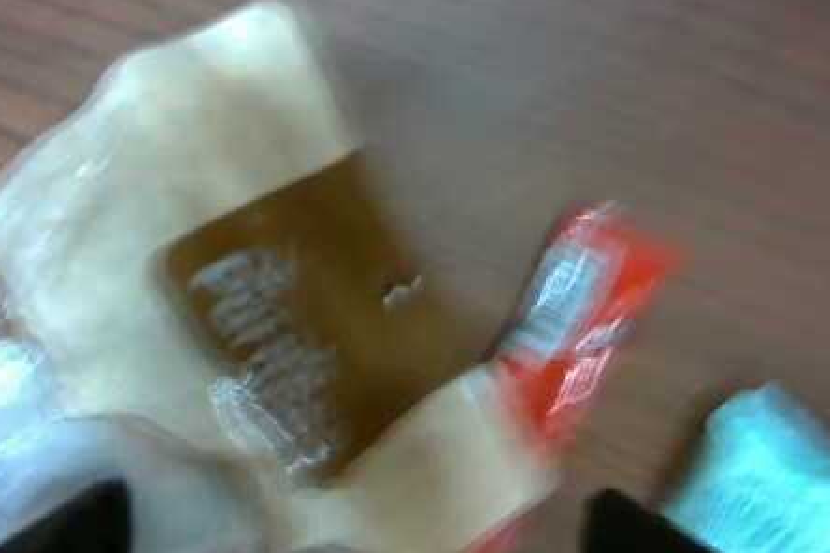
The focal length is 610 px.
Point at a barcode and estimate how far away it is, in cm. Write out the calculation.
Pixel: (567, 281)
Opposite edges: (538, 351), (584, 247)
Size in pixels = √((584 − 538)² + (351 − 247)²) = 114 px
Real size ≈ 3.4 cm
Depth = focal length × real size ÷ size in pixels = 610 × 3.4 ÷ 114 = 18.2 cm
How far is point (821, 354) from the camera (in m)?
0.19
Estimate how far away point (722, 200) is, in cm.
17.6
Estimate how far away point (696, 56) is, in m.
0.17
